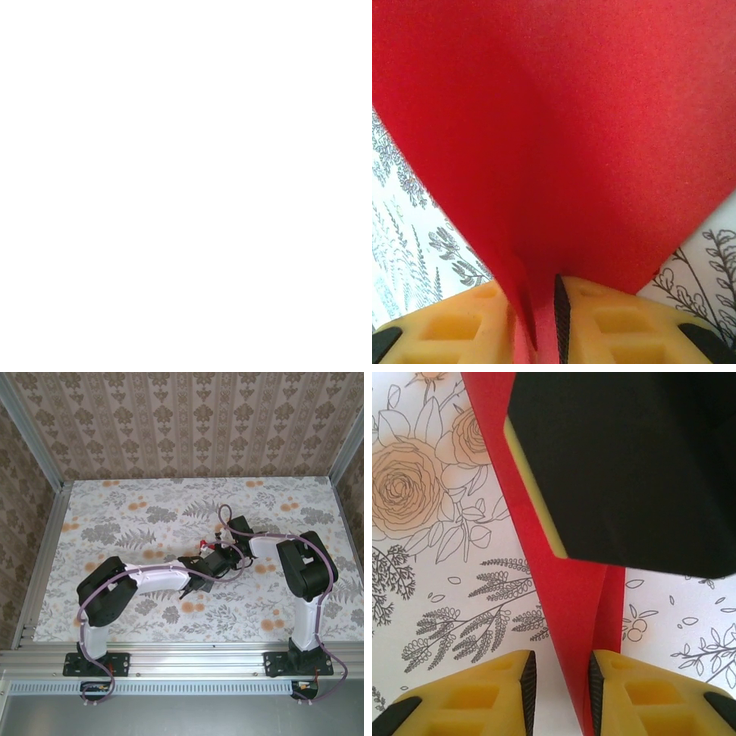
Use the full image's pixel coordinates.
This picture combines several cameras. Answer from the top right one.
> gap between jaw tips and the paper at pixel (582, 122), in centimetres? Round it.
~5 centimetres
